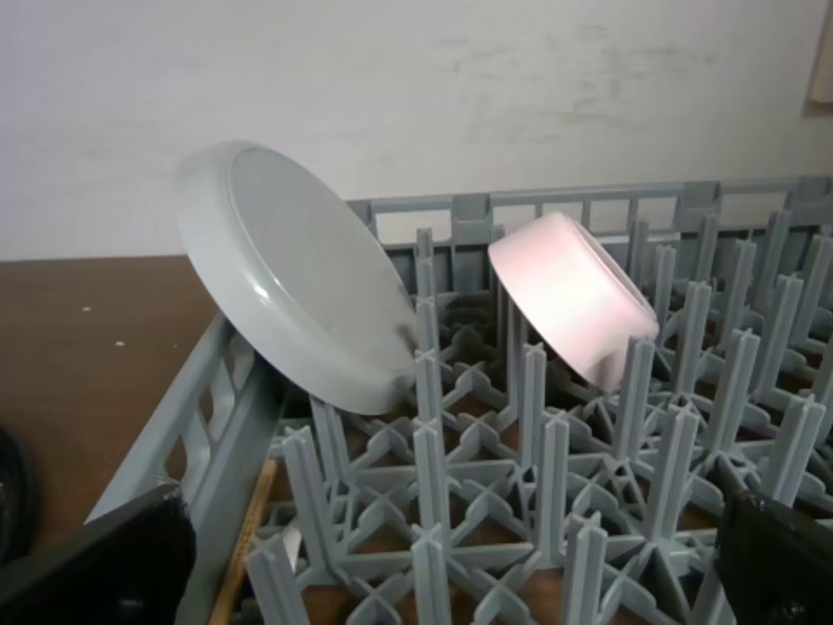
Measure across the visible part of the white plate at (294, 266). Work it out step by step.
Actual size ≈ 16.2 cm
Edge pixels: (192, 157), (404, 391)
Apparent size = sqrt((404 - 192)^2 + (391 - 157)^2) = 316 px
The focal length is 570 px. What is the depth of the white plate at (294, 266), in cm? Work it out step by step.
Depth = focal length * actual size / apparent size = 570 * 16.2 / 316 = 29.2 cm
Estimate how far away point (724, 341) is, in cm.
40.6
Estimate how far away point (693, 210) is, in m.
0.464
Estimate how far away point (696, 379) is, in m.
0.382
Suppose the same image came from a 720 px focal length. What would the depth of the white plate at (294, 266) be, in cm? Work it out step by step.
Depth = focal length * actual size / apparent size = 720 * 16.2 / 316 = 36.9 cm
